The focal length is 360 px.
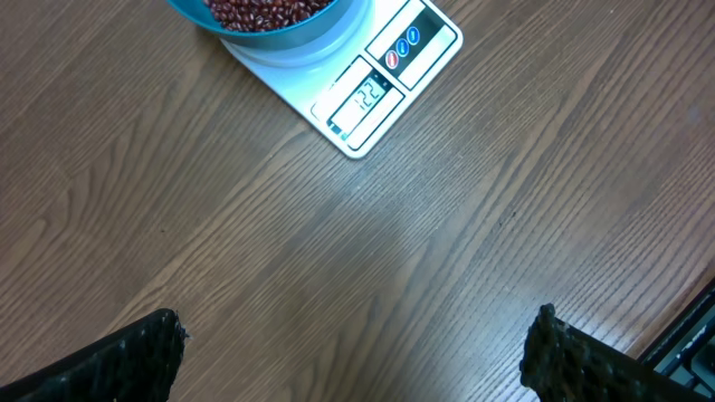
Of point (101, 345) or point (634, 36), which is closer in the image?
point (101, 345)

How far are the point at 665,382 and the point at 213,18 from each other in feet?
1.132

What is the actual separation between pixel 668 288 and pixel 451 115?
247 millimetres

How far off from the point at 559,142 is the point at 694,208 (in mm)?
132

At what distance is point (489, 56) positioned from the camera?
0.337m

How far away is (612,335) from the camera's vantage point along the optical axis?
0.320m

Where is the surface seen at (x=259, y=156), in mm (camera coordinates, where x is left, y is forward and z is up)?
(93, 341, 43)

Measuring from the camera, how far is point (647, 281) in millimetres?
321

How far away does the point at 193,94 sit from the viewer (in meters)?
0.347

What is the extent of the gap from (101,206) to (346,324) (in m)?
0.260

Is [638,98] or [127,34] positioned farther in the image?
[127,34]

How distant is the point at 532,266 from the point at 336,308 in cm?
18.1

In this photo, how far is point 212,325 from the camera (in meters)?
0.335

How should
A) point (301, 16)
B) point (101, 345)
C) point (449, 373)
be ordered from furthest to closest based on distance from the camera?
point (449, 373), point (301, 16), point (101, 345)

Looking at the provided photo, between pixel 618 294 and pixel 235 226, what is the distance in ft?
1.161

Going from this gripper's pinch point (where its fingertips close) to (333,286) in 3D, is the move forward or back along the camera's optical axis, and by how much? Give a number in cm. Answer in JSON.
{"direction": "forward", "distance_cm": 23.8}

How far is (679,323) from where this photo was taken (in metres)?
0.314

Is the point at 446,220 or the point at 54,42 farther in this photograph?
the point at 54,42

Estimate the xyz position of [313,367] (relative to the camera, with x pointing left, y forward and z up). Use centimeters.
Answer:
(4.2, 33.0, -15.1)

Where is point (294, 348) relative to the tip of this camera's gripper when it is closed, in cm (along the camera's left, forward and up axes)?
(5.8, 23.6, -10.1)

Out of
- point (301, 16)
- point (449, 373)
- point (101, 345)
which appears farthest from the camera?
point (449, 373)

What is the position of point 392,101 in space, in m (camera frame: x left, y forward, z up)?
(-0.030, 0.323, 0.090)

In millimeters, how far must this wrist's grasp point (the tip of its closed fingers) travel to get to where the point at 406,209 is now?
244

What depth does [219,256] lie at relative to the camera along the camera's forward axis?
1.109 feet

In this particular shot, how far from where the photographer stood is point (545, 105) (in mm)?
333

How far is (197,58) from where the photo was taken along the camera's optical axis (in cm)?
34.8

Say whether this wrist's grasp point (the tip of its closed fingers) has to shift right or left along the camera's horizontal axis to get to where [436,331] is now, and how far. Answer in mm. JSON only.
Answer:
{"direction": "right", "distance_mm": 71}
